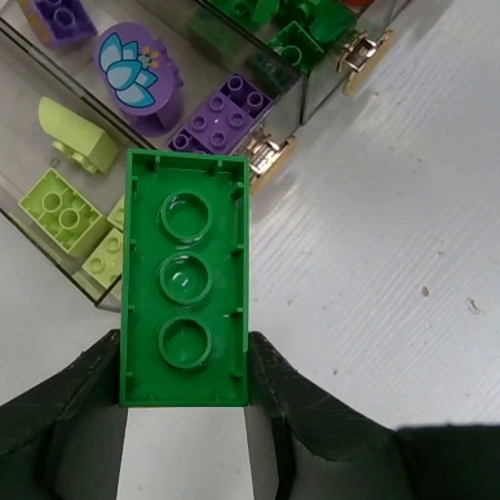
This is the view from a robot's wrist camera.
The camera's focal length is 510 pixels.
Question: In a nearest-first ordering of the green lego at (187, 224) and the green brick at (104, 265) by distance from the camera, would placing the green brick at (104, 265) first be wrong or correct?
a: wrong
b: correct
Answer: a: wrong

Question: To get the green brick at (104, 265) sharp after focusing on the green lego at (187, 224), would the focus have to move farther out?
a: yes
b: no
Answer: a: yes

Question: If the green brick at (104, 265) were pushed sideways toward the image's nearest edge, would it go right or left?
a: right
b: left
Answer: b: left

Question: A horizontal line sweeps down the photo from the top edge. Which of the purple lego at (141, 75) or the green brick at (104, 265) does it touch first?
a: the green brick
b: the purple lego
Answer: b: the purple lego

